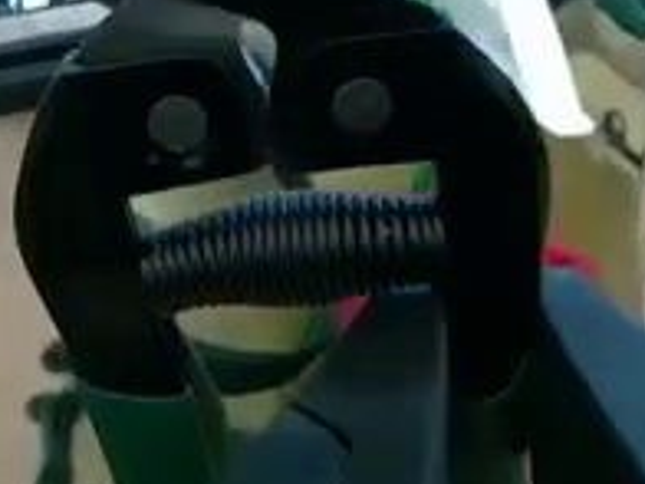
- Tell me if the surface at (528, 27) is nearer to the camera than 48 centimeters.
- Yes
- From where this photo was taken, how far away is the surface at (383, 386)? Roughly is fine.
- Roughly 8 centimeters
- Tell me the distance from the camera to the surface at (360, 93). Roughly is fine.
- Roughly 10 centimeters
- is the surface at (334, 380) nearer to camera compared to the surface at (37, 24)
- Yes
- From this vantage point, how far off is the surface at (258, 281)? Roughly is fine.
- Roughly 10 centimeters
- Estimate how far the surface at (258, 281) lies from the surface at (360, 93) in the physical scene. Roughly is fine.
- Roughly 2 centimeters
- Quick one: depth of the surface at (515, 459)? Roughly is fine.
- Roughly 10 centimeters
